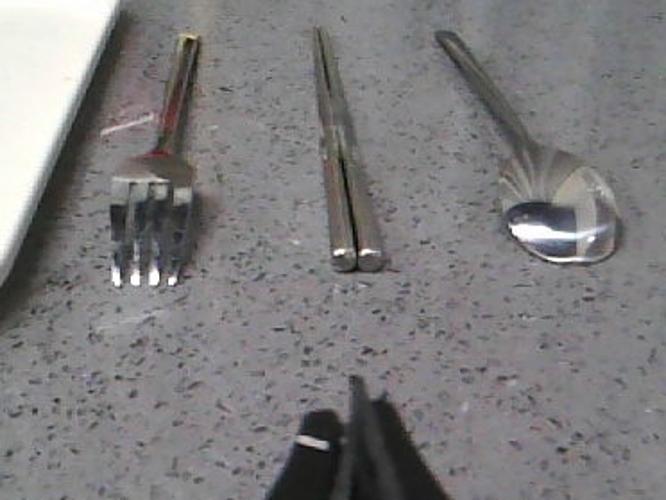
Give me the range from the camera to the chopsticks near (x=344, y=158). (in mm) I'd say 295mm.
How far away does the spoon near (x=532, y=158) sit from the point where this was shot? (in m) 0.290m from the camera.
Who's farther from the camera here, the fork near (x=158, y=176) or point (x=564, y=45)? Point (x=564, y=45) is the farther one.
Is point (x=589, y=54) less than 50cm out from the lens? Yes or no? Yes.
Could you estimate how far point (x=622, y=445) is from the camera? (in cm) Roughly 19.7cm.
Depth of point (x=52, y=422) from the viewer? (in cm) It's about 19.6cm away.
